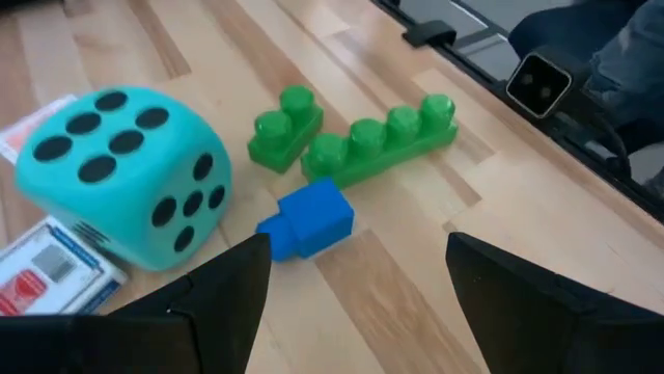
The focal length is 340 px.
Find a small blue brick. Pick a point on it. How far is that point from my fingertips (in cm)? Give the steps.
Where the fingertips would meet: at (365, 248), depth ≈ 11.0 cm
Small blue brick: at (309, 220), depth ≈ 20.2 cm
Forward = object depth − fingertip depth = 20.2 − 11.0 = 9.2 cm
Right of the fingertips ≈ -2.5 cm
Down from the fingertips ≈ -0.1 cm
Distance = √(forward² + right² + down²) = √(9.2² + (-2.5)² + (-0.1)²) = 9.5 cm
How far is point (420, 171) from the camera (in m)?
0.265
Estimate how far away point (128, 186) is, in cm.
15.4
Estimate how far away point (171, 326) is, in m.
0.052
